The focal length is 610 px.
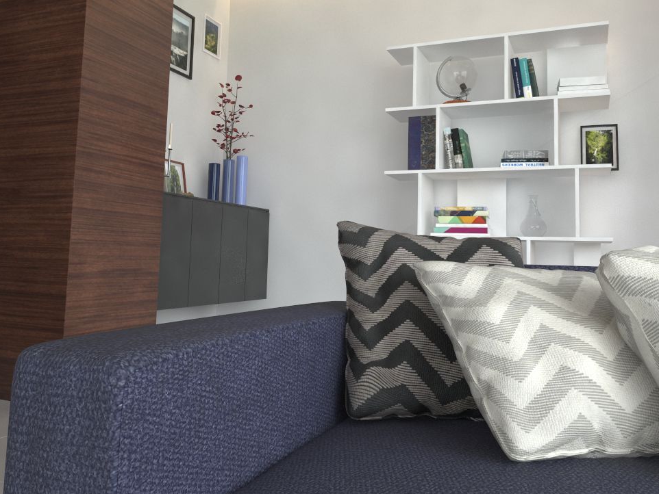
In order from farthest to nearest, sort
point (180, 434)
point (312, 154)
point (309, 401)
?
1. point (312, 154)
2. point (309, 401)
3. point (180, 434)

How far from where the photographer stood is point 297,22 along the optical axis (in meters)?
3.96

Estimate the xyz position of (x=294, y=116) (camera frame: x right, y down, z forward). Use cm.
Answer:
(-23, -86, 394)

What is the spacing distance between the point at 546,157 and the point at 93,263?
2.25m

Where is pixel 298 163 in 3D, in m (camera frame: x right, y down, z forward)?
(-0.20, -0.54, 3.92)

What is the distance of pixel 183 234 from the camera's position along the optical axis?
3.13 meters

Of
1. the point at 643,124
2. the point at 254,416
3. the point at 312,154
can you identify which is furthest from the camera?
the point at 312,154

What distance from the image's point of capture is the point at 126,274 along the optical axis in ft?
8.84

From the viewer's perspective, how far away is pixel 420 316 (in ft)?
3.86

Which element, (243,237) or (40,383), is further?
(243,237)

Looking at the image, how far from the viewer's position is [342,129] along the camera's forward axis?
381cm

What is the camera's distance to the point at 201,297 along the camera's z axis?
10.8 ft

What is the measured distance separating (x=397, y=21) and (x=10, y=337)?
108 inches

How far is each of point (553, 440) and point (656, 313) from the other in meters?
0.25

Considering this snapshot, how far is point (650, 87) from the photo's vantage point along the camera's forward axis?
3.13 m

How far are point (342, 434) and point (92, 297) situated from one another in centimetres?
175

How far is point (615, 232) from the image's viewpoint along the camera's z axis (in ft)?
10.4

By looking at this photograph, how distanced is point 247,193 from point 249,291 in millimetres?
704

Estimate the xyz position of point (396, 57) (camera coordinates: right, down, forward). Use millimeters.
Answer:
(394, -1119, 3493)

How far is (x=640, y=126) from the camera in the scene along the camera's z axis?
10.3ft

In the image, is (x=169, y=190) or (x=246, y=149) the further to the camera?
(x=246, y=149)

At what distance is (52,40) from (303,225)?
1882 mm

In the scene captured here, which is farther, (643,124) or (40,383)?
(643,124)
